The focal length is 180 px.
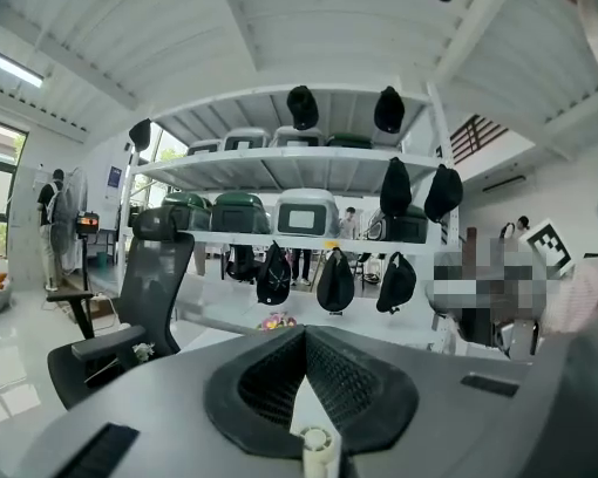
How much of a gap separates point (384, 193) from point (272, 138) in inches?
27.79

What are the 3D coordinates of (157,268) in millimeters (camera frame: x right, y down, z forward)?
(-637, 133, 671)

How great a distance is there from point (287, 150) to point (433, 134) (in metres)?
0.833

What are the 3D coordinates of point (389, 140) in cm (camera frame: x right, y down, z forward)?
(71.3, -78.4, 119.9)

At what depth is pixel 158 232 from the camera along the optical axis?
0.704m

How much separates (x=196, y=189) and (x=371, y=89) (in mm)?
1502

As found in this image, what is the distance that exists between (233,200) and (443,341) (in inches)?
52.16

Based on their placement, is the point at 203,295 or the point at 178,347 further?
the point at 203,295

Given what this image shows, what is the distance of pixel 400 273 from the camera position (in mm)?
612

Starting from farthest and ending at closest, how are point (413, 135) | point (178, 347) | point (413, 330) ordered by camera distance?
point (413, 135) > point (413, 330) > point (178, 347)

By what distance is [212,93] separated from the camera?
3.416 feet

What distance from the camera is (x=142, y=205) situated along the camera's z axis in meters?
3.448

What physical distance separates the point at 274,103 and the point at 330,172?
1.810 feet

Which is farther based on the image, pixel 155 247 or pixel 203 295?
pixel 203 295

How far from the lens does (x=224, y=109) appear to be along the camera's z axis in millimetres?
963

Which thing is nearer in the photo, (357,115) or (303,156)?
(303,156)

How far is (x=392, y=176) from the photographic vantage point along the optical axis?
0.656 m

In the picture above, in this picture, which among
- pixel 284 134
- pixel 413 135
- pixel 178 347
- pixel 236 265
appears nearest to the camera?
pixel 178 347

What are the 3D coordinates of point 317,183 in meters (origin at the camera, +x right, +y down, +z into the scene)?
(0.128, -0.395, 1.215)

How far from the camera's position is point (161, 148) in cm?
385.1

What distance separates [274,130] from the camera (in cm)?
121.7

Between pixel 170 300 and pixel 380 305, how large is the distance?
85.8 centimetres

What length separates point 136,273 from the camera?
68.9 cm
